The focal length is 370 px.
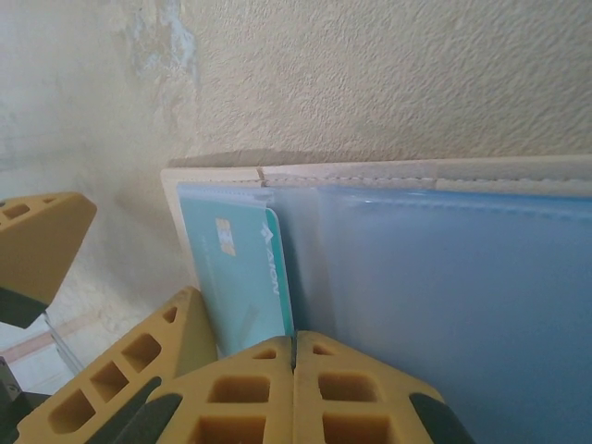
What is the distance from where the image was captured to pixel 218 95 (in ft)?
0.333

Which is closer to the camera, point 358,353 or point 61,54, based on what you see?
point 358,353

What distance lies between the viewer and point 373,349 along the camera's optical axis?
0.298 ft

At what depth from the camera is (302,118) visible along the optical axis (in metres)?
0.083

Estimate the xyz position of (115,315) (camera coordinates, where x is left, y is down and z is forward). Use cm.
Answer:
(13.1, 7.1, 26.6)

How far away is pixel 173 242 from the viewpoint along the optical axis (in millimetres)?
153

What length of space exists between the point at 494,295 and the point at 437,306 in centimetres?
1.2

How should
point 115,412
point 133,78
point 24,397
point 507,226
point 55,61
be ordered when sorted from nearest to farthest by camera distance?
point 507,226 < point 115,412 < point 133,78 < point 24,397 < point 55,61

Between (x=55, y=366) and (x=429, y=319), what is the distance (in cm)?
75.5

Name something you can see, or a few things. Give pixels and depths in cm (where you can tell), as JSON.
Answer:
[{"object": "teal card", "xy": [242, 277], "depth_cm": 11.1}, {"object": "clear sleeve", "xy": [444, 296]}]

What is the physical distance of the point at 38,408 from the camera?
0.103 m

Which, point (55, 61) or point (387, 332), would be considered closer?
point (387, 332)

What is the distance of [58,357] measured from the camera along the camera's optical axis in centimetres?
63.7

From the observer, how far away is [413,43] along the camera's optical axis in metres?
0.061

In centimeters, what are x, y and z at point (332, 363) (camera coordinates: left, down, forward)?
(-0.8, 2.9, 7.5)

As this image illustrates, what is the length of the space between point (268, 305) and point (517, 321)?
6.3cm

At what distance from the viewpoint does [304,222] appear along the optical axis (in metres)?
0.091

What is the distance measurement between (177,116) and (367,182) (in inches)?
2.92
